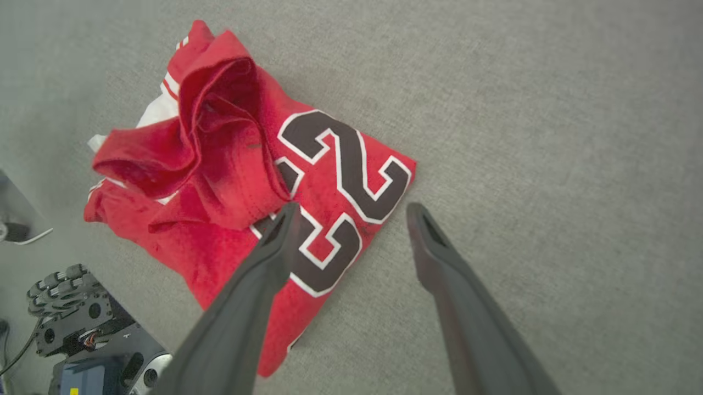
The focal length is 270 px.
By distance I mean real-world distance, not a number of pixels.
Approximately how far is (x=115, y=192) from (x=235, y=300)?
8.09 inches

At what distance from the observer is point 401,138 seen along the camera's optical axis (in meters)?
0.18

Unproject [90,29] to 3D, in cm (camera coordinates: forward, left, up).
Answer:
(25.9, 26.6, 17.0)

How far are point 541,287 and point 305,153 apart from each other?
15.8cm

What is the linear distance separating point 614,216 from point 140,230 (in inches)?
12.58

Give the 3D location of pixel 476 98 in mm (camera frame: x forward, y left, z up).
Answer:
(183, -87, 66)

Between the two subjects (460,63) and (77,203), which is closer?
(460,63)

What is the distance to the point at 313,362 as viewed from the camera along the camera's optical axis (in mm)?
173

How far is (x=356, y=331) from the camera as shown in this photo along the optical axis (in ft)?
0.55

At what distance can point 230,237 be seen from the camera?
160 millimetres

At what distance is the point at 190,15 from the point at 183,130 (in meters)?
0.18

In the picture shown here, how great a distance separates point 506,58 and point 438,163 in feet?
0.31

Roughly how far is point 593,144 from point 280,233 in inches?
7.92

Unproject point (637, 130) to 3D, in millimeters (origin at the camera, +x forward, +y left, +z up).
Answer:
(166, -188, 42)

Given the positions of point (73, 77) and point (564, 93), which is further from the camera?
point (73, 77)

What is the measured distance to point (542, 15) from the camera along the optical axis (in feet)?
0.64

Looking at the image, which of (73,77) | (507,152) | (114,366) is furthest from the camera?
(114,366)

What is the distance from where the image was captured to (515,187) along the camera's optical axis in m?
0.17

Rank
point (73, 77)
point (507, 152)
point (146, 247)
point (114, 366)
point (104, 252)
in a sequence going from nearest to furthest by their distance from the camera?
1. point (507, 152)
2. point (146, 247)
3. point (104, 252)
4. point (73, 77)
5. point (114, 366)

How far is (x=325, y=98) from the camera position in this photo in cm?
19.8

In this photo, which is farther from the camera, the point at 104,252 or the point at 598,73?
the point at 104,252

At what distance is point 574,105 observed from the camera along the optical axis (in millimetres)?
174

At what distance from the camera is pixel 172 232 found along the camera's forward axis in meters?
0.17
